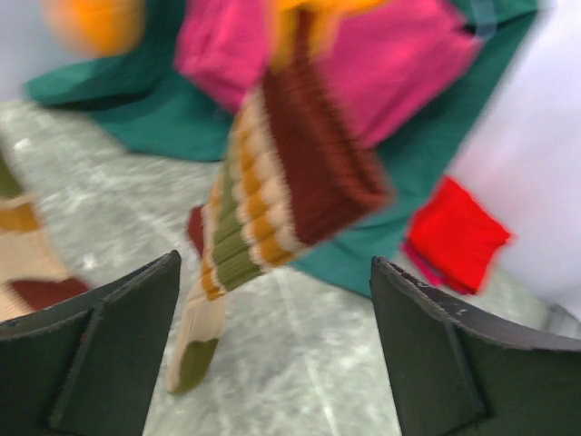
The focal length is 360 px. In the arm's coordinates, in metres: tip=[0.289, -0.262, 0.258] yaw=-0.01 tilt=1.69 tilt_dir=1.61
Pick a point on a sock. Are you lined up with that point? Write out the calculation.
Sock: at (297, 181)
Spot straight below the gripper: (275, 262)
Error right in the picture ≈ -0.007 m (measured in the arm's xy plane; from this camera angle, the point appears right of the landing spot)
Error up in the picture ≈ 0.003 m
Picture right, in the arm's axes = (cos(yaw), sin(yaw)) = (cos(-0.01), sin(-0.01)) = (1.000, -0.010)
Picture up, in the arm's axes = (-sin(yaw), cos(yaw)) = (0.010, 1.000)
Move = error right × picture right + error up × picture up = -0.007 × (1.000, -0.010) + 0.003 × (0.010, 1.000) = (-0.007, 0.003) m
New position = tip + move = (0.289, -0.262) + (-0.007, 0.003) = (0.282, -0.259) m
Length of the move = √((-0.007)² + 0.003²) = 0.008 m
Lined up (within 0.02 m)? 0.008 < 0.02, so yes
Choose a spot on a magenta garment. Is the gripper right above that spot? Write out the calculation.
Magenta garment: at (398, 54)
Spot straight below the gripper: (275, 262)
Error right in the picture ≈ 0.106 m
Error up in the picture ≈ 0.283 m
Picture right, in the arm's axes = (cos(yaw), sin(yaw)) = (cos(-0.01), sin(-0.01)) = (1.000, -0.010)
Picture up, in the arm's axes = (-sin(yaw), cos(yaw)) = (0.010, 1.000)
Move = error right × picture right + error up × picture up = 0.106 × (1.000, -0.010) + 0.283 × (0.010, 1.000) = (0.109, 0.282) m
New position = tip + move = (0.289, -0.262) + (0.109, 0.282) = (0.398, 0.020) m
Length of the move = √(0.109² + 0.282²) = 0.302 m
Lined up (within 0.02 m)? 0.302 ≥ 0.02, so no
